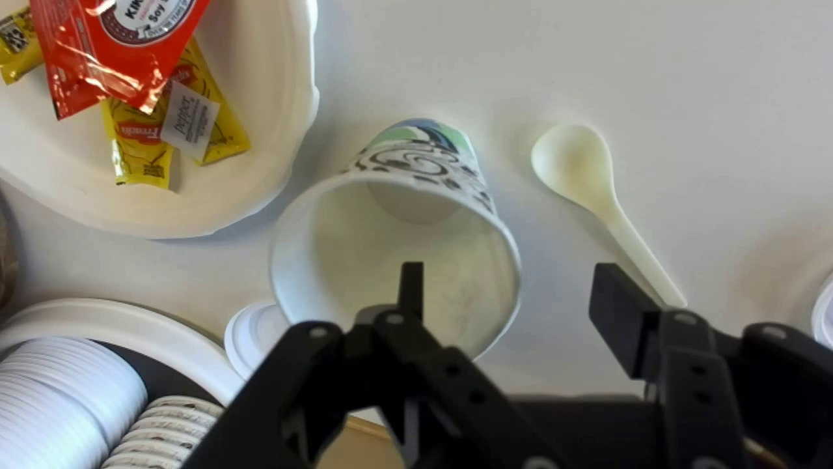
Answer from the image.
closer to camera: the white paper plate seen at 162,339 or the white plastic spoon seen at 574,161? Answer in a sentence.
Of the white paper plate seen at 162,339 and the white plastic spoon seen at 574,161, the lower depth value goes to the white plastic spoon.
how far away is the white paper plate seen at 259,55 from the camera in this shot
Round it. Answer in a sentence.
The white paper plate seen at 259,55 appears at a camera distance of 9 in.
